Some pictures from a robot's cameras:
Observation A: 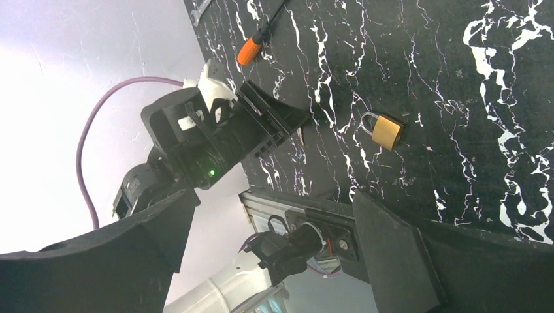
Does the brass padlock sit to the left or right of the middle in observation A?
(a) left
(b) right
b

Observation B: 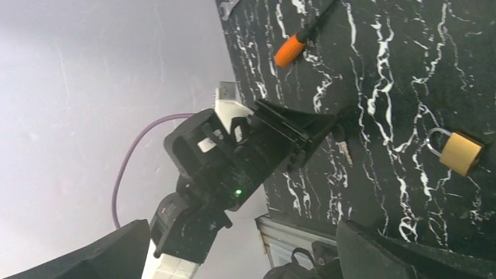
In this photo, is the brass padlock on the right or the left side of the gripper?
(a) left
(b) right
b

